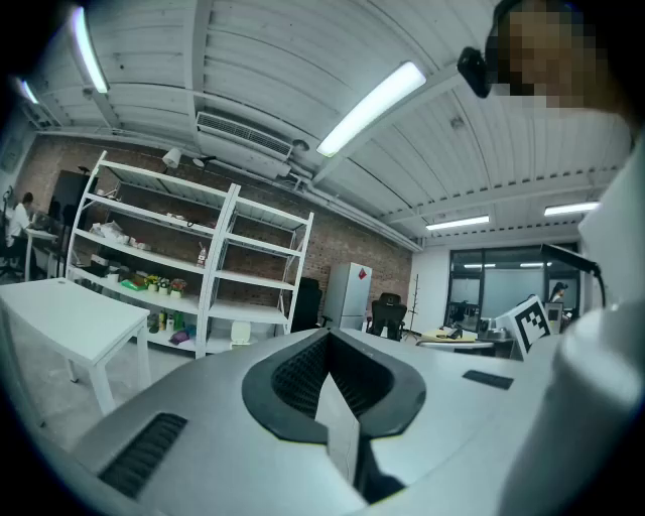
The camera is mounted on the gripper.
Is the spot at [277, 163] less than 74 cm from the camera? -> No.
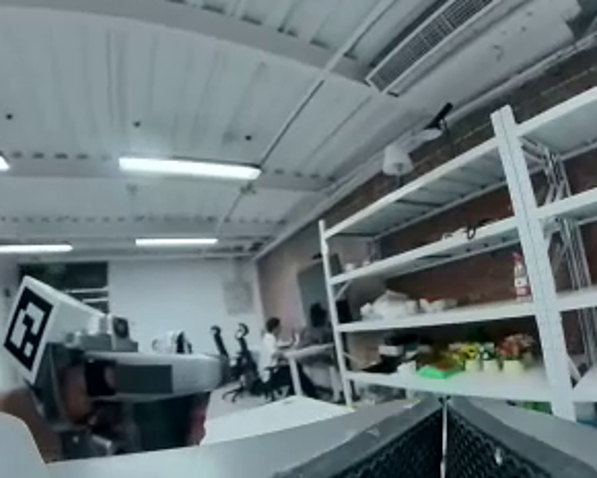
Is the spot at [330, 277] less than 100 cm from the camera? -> No.
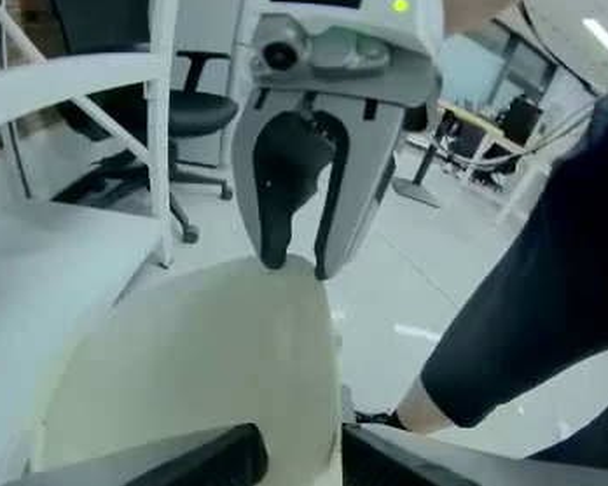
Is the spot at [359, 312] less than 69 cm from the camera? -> No.
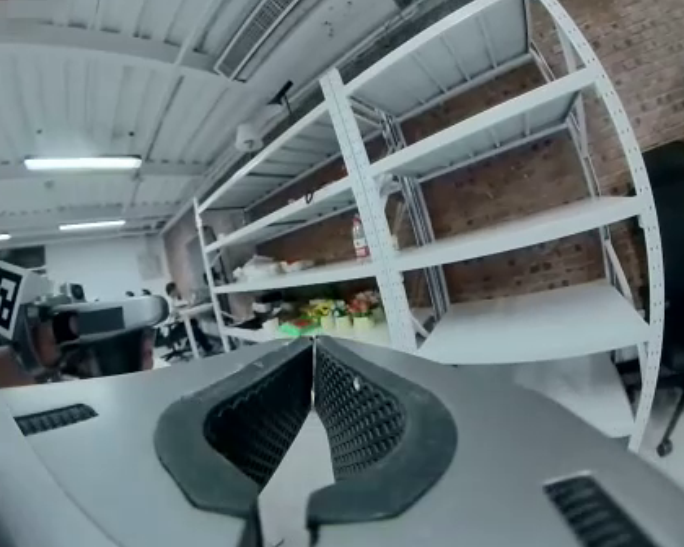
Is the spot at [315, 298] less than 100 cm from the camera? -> No.
